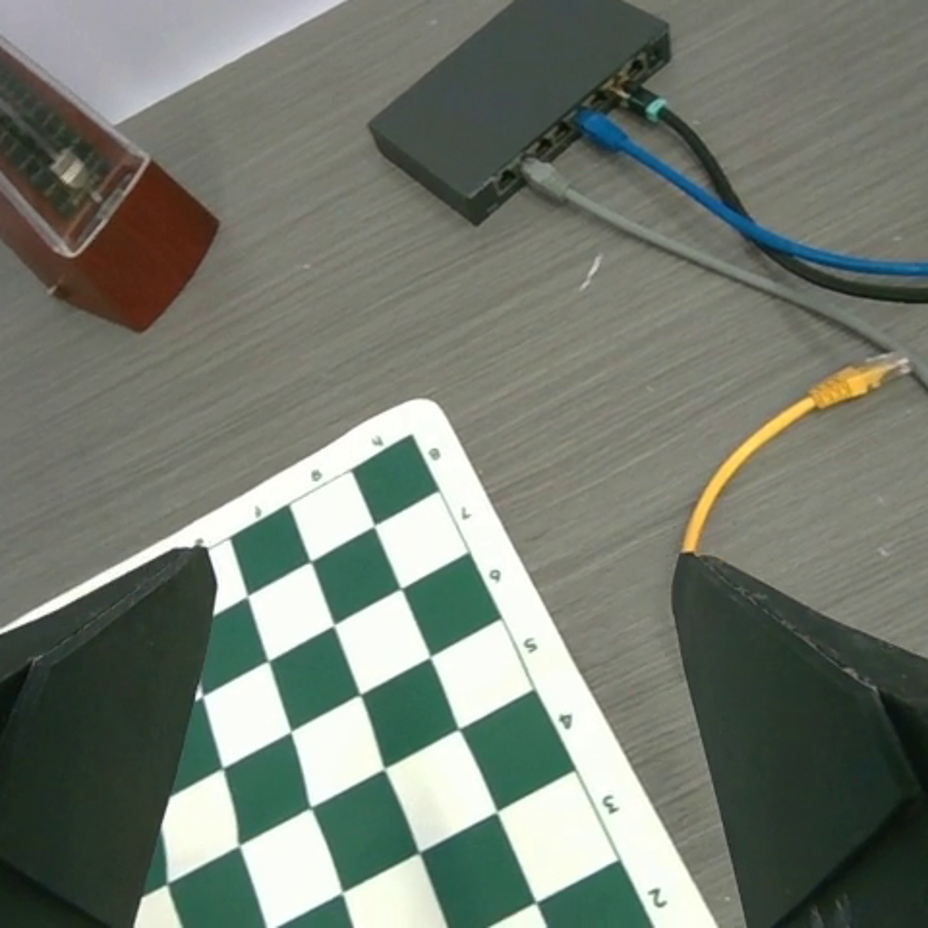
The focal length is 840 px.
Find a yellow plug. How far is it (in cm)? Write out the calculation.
Pixel: (880, 368)
Opposite edges: (812, 402), (904, 357)
Size in pixels = √((904 - 812)² + (402 - 357)²) = 102 px
Physical size ≈ 4.4 cm
Depth = focal length × physical size / size in pixels = 840 × 4.4 / 102 = 36.2 cm
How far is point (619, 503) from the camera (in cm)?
38.8
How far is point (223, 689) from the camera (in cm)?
40.5
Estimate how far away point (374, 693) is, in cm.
38.2
